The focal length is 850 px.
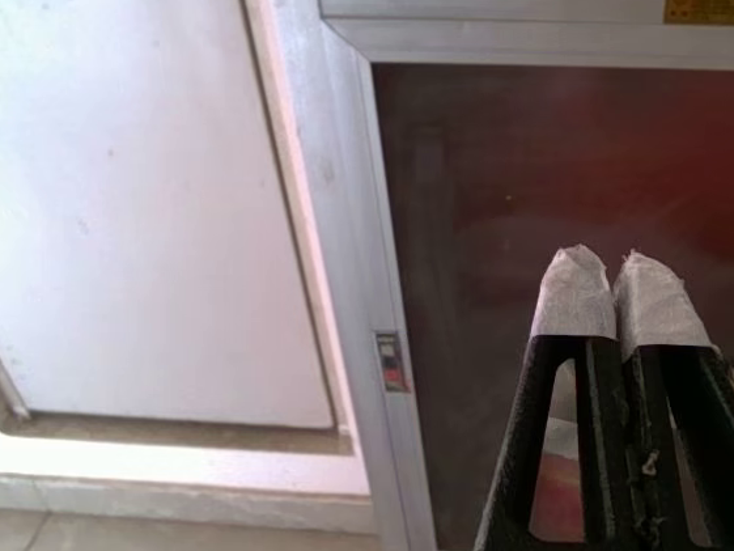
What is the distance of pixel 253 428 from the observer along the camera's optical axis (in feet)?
4.56

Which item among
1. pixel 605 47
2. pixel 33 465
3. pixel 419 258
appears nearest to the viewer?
pixel 605 47

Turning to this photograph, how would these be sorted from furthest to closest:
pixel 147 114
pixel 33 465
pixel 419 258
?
1. pixel 33 465
2. pixel 147 114
3. pixel 419 258

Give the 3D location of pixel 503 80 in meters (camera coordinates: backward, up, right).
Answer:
(-0.698, 0.159, 0.113)

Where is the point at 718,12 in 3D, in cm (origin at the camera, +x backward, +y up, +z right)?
(-61.6, 20.0, 26.5)

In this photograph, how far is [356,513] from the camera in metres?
1.39

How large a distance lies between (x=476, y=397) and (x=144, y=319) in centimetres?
55.7

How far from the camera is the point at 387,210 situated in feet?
2.63

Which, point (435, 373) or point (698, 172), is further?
point (435, 373)

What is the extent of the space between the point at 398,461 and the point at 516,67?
1.695ft

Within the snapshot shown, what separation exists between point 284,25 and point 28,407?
0.99 m

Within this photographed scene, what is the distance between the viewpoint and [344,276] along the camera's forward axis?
86.1 centimetres

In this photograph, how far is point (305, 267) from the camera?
3.795 ft

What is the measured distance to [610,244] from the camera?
2.554ft

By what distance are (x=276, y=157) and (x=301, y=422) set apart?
1.528ft

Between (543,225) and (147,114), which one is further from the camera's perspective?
(147,114)

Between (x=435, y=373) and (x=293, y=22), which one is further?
(x=435, y=373)

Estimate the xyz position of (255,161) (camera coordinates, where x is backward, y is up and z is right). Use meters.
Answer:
(-1.073, 0.134, -0.124)

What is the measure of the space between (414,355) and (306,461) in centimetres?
49.7

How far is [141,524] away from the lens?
1502mm

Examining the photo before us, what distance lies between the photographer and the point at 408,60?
70.5 centimetres

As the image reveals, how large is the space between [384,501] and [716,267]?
0.52 metres

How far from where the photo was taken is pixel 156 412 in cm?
141.7
